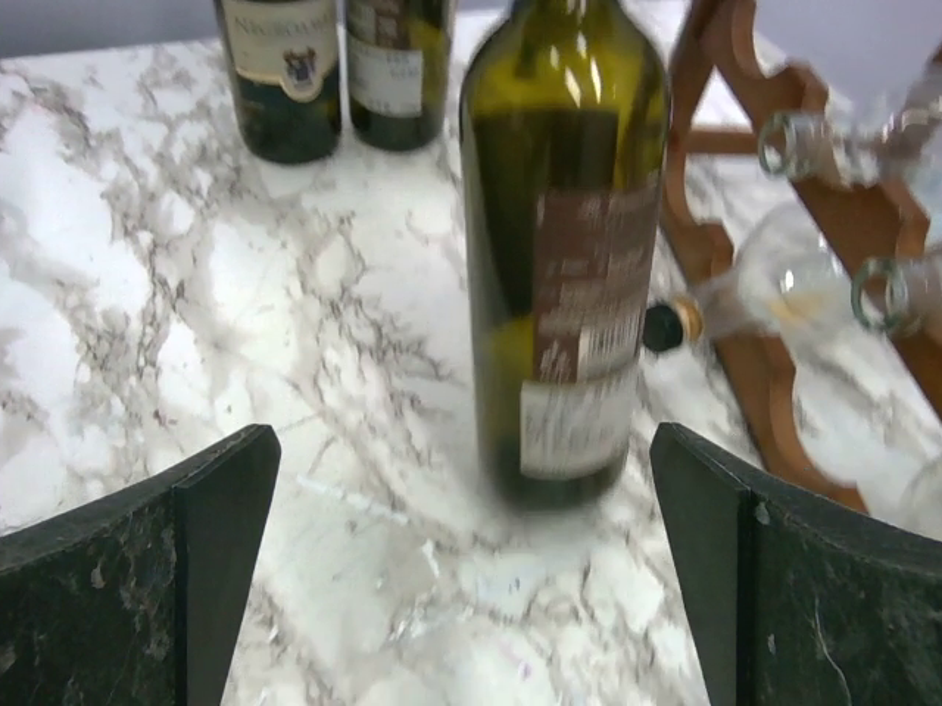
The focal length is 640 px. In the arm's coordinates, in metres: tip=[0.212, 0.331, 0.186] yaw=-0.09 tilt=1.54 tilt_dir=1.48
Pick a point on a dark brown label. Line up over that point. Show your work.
Dark brown label: pixel (596, 224)
Going straight down, the gripper lands at: (425, 637)
Offset right in the image: about 0.041 m
Offset up in the image: about 0.087 m
Image right, in the arm's axes = (cos(yaw), sin(yaw)) = (cos(-0.09), sin(-0.09)) = (0.996, -0.090)
Image up, in the arm's axes = (-sin(yaw), cos(yaw)) = (0.090, 0.996)
Move = offset right * image right + offset up * image up = 0.041 * (0.996, -0.090) + 0.087 * (0.090, 0.996) = (0.049, 0.083) m
Goal = tip + move = (0.212, 0.331) + (0.049, 0.083) = (0.261, 0.414) m
Length of the move = sqrt(0.049^2 + 0.083^2) = 0.096 m
Lined up before the move (within 0.02 m)? 0.096 >= 0.02, so no
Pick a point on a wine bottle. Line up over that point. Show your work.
Wine bottle: pixel (392, 131)
Going straight down, the gripper lands at: (425, 637)
Offset right in the image: about -0.048 m
Offset up in the image: about 0.340 m
Image right, in the arm's axes = (cos(yaw), sin(yaw)) = (cos(-0.09), sin(-0.09)) = (0.996, -0.090)
Image up, in the arm's axes = (-sin(yaw), cos(yaw)) = (0.090, 0.996)
Move = offset right * image right + offset up * image up = -0.048 * (0.996, -0.090) + 0.340 * (0.090, 0.996) = (-0.017, 0.343) m
Goal = tip + move = (0.212, 0.331) + (-0.017, 0.343) = (0.195, 0.674) m
Length of the move = sqrt((-0.017)^2 + 0.343^2) = 0.343 m
Lined up before the move (within 0.02 m)? 0.343 >= 0.02, so no
